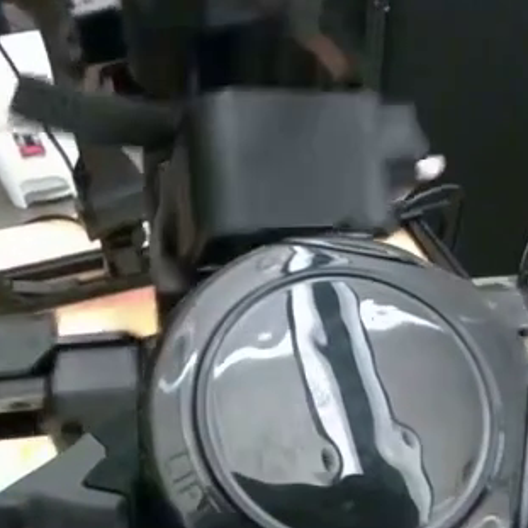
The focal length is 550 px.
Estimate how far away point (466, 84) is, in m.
1.300
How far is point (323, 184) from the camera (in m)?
0.129
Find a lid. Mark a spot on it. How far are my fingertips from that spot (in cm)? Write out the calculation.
Where the fingertips would meet: pixel (307, 384), depth ≈ 10.9 cm
Lid: pixel (343, 398), depth ≈ 6.1 cm
Ahead = object depth − fingertip depth = 6.1 − 10.9 = -4.8 cm
Right of the fingertips ≈ -0.1 cm
Down from the fingertips ≈ -0.7 cm
Distance = √(ahead² + right² + down²) = √((-4.8)² + (-0.1)² + (-0.7)²) = 4.9 cm
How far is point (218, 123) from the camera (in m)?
0.129
